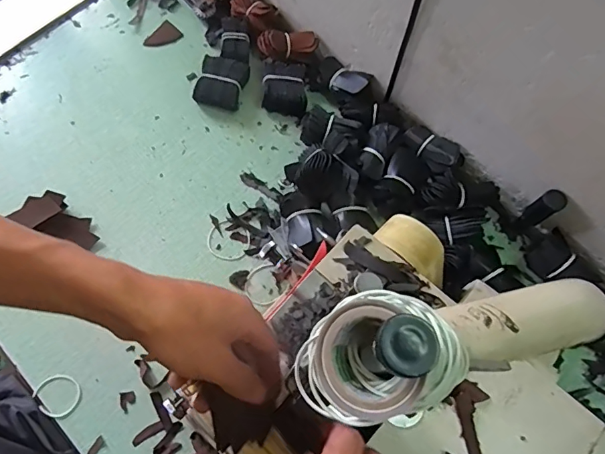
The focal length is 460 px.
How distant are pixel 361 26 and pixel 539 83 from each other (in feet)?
0.715

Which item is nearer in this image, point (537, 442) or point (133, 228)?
point (537, 442)

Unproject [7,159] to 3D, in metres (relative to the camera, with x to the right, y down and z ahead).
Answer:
(-0.381, -0.087, 0.571)

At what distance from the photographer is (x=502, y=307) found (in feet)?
0.958

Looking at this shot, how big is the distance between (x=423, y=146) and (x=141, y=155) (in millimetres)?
359

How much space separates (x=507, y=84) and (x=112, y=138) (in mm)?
465

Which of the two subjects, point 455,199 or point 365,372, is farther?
point 455,199

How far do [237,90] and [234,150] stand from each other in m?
0.083

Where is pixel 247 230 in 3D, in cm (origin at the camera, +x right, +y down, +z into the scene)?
(-6.8, 0.4, 56.5)

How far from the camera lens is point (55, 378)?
48.4cm

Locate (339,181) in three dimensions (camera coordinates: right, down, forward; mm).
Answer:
(41, -51, 534)

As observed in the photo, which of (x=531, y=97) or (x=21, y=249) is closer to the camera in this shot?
(x=21, y=249)

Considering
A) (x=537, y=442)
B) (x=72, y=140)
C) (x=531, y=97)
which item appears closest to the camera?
(x=537, y=442)

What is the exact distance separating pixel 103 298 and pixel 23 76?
499 mm

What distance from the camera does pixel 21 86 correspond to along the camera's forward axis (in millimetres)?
605

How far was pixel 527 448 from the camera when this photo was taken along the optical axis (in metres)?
0.373

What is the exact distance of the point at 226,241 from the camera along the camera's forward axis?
1.832ft

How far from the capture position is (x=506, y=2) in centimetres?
42.1

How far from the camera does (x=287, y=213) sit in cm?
54.8

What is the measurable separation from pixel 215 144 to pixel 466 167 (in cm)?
32.4

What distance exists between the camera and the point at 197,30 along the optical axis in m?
0.663

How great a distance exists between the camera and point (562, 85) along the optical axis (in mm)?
435

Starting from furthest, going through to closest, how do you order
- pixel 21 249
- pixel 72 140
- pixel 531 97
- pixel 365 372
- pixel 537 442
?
pixel 72 140 → pixel 531 97 → pixel 537 442 → pixel 21 249 → pixel 365 372
